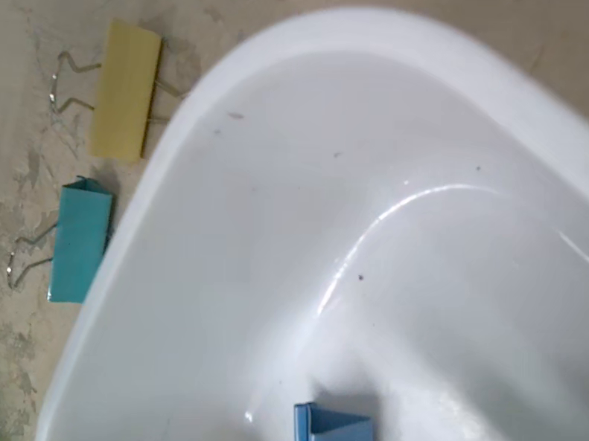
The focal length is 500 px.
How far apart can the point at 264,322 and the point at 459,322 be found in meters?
0.059

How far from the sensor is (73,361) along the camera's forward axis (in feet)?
0.409

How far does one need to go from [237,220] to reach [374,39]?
6.1 cm

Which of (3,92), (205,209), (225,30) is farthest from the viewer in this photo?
(3,92)

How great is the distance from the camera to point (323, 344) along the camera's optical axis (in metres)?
0.153

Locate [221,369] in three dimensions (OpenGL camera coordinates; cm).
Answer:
(-2.2, -4.3, -15.4)

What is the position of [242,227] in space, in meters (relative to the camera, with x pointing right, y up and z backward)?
(-0.012, -0.002, -0.123)

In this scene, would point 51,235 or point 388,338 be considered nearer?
point 388,338

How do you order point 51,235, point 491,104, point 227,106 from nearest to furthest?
point 491,104
point 227,106
point 51,235

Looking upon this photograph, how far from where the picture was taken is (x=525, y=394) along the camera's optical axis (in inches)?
4.46

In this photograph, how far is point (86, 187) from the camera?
24.7cm

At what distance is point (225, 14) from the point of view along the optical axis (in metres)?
0.194

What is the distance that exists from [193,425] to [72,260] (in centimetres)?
11.5

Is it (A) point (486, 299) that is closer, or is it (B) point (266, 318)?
(A) point (486, 299)

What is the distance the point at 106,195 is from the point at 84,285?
0.132 feet

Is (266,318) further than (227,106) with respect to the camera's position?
Yes

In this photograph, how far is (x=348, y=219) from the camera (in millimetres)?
139

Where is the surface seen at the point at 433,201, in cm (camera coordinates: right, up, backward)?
(3.7, 0.5, -13.0)

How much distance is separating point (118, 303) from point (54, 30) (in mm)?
218

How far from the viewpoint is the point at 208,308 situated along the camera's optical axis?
13.7 centimetres

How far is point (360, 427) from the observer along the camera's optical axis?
133 millimetres

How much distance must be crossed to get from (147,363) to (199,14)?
0.130 m

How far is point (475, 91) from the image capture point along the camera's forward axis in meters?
0.060
